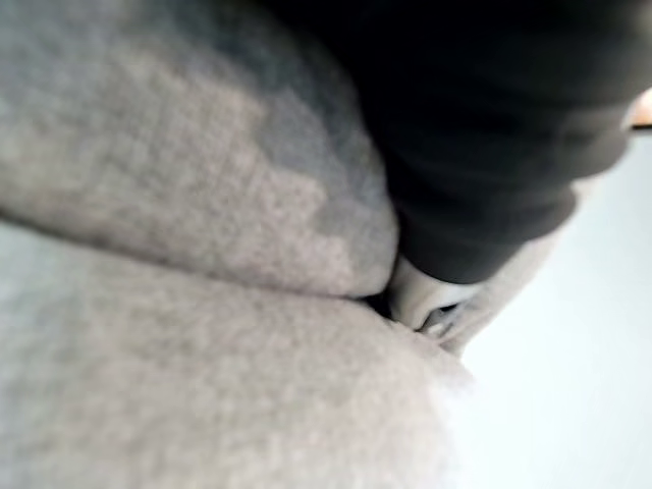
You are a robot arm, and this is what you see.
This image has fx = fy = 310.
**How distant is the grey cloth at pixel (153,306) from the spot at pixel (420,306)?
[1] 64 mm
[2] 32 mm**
1

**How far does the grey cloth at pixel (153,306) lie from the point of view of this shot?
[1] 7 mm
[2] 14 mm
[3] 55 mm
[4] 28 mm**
3

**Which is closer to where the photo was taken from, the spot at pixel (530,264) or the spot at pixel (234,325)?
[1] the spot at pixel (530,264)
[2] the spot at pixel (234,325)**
2

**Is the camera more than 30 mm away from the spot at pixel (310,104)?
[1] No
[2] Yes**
2

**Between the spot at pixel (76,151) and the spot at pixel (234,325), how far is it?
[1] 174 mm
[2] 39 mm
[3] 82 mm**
2

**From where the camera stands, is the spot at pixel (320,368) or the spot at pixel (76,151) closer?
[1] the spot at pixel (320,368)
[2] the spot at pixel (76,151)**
2

